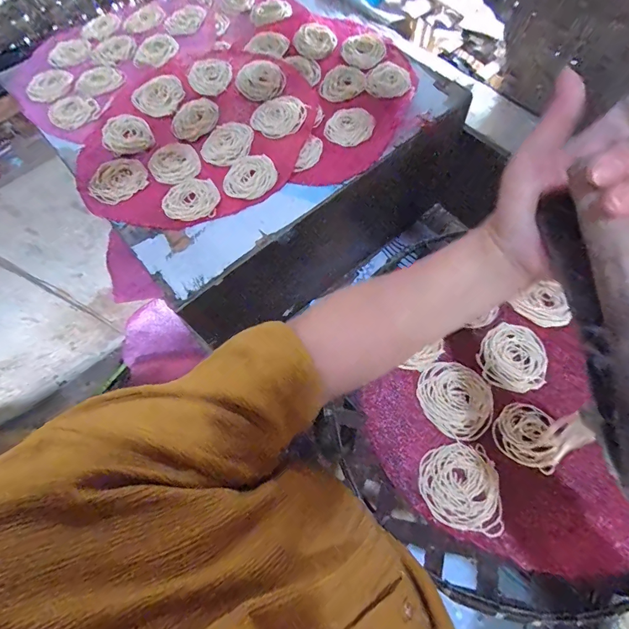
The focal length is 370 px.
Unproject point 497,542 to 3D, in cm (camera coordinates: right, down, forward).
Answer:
(17.2, 21.4, 35.2)

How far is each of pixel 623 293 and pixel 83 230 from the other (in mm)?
1202

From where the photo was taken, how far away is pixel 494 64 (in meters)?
0.74

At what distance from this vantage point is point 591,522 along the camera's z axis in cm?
35.2

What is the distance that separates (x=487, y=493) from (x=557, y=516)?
66 mm

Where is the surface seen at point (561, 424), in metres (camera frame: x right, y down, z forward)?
(0.253, 0.113, 0.384)

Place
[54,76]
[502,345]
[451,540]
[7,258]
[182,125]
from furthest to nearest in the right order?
[7,258], [54,76], [182,125], [502,345], [451,540]

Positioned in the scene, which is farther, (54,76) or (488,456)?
(54,76)

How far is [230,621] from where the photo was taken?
16.0cm

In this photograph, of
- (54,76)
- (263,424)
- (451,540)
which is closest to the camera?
(263,424)

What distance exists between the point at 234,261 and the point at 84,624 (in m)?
0.36

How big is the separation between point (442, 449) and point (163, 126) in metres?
0.58

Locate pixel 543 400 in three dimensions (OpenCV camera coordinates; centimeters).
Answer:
(24.3, 9.1, 39.8)

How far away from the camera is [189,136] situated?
553 mm

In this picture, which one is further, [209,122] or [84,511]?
[209,122]

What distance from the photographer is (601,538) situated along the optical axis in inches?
13.65

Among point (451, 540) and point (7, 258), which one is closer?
point (451, 540)

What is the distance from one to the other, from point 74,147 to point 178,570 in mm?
605

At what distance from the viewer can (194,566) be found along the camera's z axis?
18.1cm

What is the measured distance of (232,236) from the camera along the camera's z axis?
47.6cm

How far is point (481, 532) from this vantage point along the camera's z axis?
0.35m

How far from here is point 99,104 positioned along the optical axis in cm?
59.4

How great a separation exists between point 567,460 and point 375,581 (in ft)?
0.80
